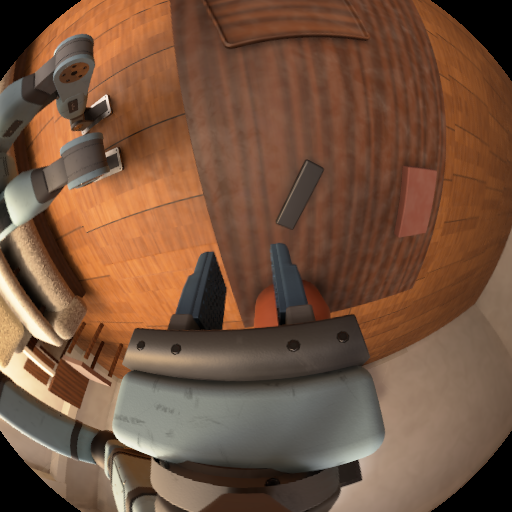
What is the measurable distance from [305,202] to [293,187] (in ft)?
0.150

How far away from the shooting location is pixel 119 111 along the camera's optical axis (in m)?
0.518

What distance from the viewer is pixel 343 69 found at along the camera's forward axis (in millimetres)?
236

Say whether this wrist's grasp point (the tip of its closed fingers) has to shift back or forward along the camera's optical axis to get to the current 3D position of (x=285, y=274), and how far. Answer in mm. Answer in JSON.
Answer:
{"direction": "back", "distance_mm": 38}

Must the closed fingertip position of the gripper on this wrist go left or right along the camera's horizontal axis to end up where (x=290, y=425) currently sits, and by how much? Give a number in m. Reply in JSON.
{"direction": "right", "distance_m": 0.016}

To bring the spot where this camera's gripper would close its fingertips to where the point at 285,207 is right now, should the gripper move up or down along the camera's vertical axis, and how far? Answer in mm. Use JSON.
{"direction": "up", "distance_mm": 120}

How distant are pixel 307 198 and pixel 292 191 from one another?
4.0 centimetres

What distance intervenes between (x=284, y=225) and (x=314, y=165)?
0.158 meters

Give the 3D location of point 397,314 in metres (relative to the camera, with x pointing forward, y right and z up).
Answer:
(1.491, 1.477, -0.611)

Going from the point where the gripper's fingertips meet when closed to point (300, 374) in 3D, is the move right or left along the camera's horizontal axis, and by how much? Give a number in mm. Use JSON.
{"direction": "right", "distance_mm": 21}

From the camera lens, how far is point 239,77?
258 mm

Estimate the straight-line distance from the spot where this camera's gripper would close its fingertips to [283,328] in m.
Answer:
0.072

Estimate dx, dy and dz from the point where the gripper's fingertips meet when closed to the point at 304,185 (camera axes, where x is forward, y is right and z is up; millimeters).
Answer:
(255, 115, 166)

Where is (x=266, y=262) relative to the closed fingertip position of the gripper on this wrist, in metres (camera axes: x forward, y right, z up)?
(0.381, 0.036, -0.009)

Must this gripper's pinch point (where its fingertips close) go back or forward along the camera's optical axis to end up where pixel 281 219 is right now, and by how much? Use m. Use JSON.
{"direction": "forward", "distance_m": 0.298}

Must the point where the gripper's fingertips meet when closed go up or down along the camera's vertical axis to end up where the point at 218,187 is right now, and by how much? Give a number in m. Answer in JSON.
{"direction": "up", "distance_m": 0.162}

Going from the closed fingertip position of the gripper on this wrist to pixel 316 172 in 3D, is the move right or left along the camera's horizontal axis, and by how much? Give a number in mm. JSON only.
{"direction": "right", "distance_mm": 140}

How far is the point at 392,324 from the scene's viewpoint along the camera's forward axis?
5.224 feet

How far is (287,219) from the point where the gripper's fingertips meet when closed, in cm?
32.4

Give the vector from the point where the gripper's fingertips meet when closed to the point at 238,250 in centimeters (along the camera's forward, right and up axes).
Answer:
(35.5, -3.9, 2.3)
